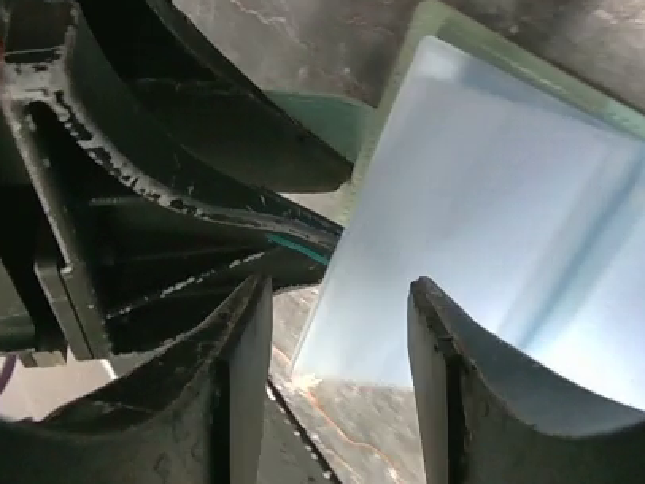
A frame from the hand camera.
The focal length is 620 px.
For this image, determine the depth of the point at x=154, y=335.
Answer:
Approximately 0.171 metres.
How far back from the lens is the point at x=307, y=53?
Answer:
Approximately 0.215 metres.
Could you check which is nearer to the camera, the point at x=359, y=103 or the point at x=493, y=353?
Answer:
The point at x=493, y=353.
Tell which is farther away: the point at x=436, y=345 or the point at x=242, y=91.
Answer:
The point at x=242, y=91.
